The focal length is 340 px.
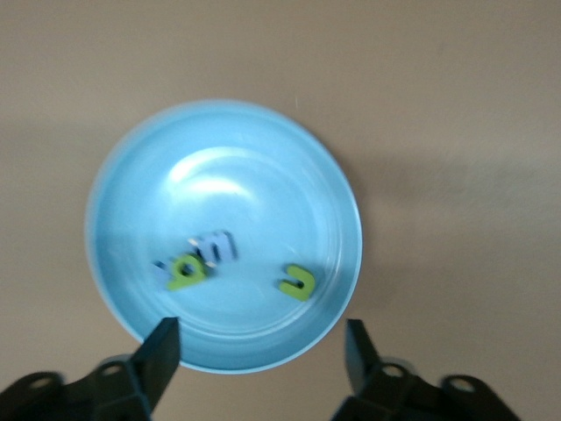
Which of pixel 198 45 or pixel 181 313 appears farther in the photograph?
pixel 181 313

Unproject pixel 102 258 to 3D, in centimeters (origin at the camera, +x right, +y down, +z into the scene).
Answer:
(-13.6, 3.3, 25.4)

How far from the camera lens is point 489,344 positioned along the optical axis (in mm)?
271

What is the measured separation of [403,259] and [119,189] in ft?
0.731

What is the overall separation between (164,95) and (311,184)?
0.430 ft

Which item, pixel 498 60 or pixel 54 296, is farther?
pixel 54 296

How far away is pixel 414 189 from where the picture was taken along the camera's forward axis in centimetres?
25.7

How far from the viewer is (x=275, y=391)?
28.9cm

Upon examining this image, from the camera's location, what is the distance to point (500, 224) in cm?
25.7

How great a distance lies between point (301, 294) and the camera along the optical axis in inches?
10.08

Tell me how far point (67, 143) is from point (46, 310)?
144 millimetres

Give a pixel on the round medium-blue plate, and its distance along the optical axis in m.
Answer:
(131,184), 0.253 m

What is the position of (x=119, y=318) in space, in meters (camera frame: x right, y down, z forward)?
(-0.122, 0.078, 0.252)

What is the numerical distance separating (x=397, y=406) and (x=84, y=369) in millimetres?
303

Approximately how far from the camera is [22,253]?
28.3cm

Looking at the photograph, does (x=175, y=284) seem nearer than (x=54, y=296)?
Yes

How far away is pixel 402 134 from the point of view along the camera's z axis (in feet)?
0.826

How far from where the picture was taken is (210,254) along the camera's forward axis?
264mm
